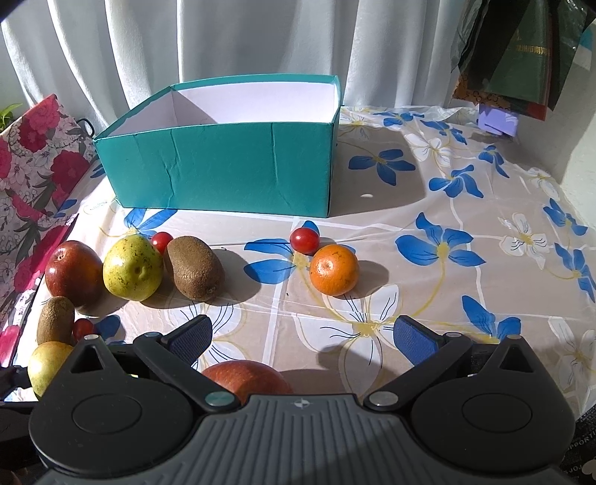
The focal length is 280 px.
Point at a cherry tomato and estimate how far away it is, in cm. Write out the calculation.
Pixel: (305, 241)
Edges: (299, 252), (311, 228)
Span in the image = sqrt((311 - 299)**2 + (252 - 228)**2) = 27 px
True span ~ 2.5 cm
Depth = focal length * true span / span in the image = 280 * 2.5 / 27 = 25.9 cm
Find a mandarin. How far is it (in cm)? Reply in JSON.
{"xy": [333, 269], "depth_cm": 21.5}
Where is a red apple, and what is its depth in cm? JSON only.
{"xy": [247, 378], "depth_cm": 13.9}
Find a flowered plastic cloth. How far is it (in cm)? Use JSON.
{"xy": [465, 242], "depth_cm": 27.7}
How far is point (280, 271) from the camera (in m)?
0.256
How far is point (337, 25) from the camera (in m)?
0.402
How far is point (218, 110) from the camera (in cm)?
41.5
